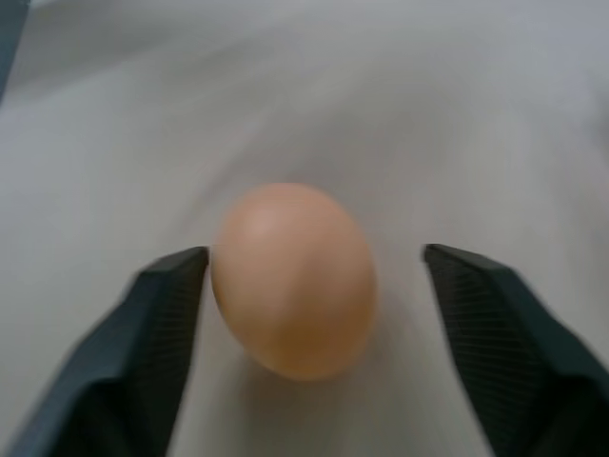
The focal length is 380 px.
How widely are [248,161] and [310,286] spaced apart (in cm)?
7.7

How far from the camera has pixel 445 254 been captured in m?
0.088

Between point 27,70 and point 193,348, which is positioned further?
point 27,70

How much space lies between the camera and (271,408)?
0.296 feet

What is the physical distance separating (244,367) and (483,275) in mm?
61

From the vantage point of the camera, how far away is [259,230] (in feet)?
0.287

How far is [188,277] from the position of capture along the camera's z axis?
0.273 feet

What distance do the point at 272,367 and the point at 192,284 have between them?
2.6cm

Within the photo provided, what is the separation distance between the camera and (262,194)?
0.316 feet

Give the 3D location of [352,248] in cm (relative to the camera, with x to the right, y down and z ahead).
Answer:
(1.3, 0.5, 8.9)

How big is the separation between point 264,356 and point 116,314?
3.4cm

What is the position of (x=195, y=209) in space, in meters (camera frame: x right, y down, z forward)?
(-0.036, -0.006, 0.133)

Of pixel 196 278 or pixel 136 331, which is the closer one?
pixel 136 331

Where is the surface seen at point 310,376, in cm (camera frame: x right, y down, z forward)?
(0.3, 3.5, 8.7)

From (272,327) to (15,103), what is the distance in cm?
18.1

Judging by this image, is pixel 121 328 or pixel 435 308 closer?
pixel 121 328

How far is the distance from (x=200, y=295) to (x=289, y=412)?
0.035 metres

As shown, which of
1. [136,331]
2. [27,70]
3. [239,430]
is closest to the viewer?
[136,331]

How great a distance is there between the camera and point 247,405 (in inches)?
3.57

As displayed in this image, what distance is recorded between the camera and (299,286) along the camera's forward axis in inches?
3.16

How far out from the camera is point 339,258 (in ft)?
0.279

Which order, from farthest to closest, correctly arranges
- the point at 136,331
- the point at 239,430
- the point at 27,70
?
the point at 27,70, the point at 239,430, the point at 136,331

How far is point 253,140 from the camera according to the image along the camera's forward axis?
151 millimetres
